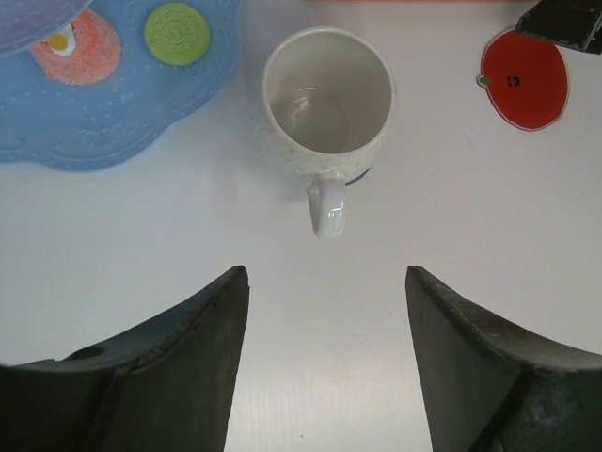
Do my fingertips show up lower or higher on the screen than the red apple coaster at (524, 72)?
lower
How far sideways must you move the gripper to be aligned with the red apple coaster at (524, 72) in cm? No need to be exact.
17cm to the right
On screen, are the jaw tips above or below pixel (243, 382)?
above
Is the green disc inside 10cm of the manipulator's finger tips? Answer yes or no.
no
